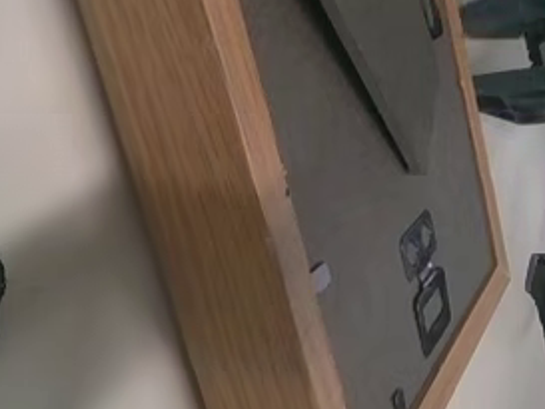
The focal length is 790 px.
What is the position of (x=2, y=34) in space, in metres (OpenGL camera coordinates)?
(-0.037, 0.023, -0.106)

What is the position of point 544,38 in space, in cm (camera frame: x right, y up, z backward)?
(9.6, 5.9, -29.2)

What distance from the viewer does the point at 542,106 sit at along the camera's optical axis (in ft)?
0.940

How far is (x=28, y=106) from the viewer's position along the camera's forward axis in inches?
4.29

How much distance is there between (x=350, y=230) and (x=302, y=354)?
0.102 ft

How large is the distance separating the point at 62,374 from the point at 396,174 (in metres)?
0.085

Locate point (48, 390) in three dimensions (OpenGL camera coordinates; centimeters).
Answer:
(-3.1, -2.6, -10.7)

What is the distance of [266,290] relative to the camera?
0.391ft

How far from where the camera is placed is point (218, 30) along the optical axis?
0.109 metres

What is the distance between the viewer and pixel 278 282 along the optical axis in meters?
0.118

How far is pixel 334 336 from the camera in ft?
0.447

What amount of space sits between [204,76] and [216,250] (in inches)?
1.05

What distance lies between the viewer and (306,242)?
129mm

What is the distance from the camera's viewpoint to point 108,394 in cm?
11.8

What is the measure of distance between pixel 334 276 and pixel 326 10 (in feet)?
0.148

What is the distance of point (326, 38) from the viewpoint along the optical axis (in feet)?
0.463

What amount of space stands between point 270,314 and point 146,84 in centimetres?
3.9
